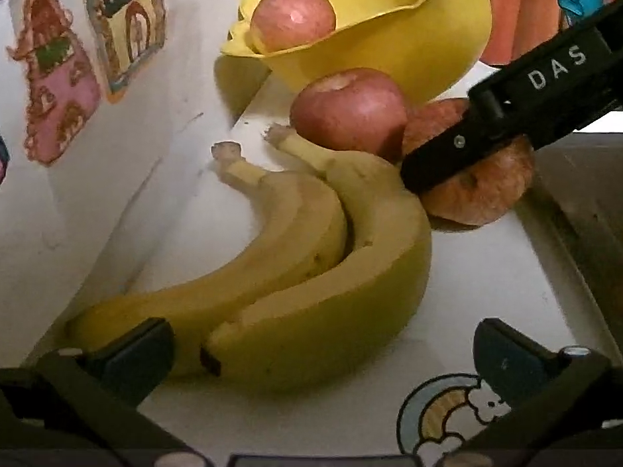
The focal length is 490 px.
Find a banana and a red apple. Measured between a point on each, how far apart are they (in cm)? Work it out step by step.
Banana: at (299, 338), depth ≈ 14.3 cm
Red apple: at (295, 14), depth ≈ 31.2 cm
Gap in the image plane ≈ 16.7 cm
Depth gap = 31.2 - 14.3 = 16.9 cm
Total distance = √(gap in the image plane² + depth gap²) = √(16.7² + 16.9²) = 23.8 cm
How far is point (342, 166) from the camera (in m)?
0.235
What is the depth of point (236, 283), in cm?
16.8
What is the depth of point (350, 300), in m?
0.155
